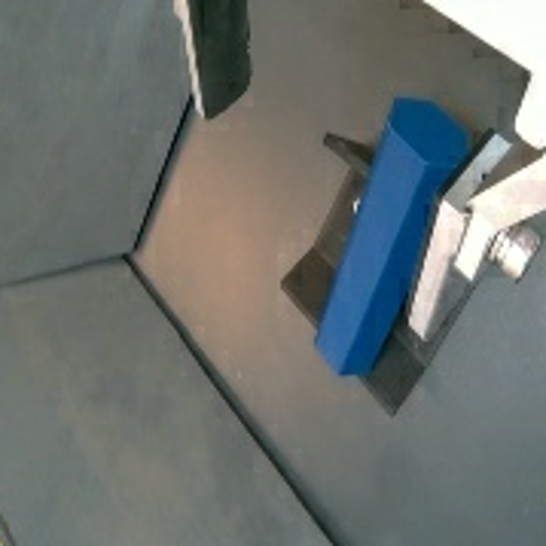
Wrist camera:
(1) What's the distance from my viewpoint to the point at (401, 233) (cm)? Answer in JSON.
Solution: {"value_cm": 26.8}
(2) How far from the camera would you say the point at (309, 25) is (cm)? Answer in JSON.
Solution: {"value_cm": 40.3}
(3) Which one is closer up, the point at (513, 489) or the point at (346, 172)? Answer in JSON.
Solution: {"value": "point at (513, 489)"}
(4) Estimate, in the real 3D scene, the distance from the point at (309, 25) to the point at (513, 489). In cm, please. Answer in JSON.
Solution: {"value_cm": 32.0}
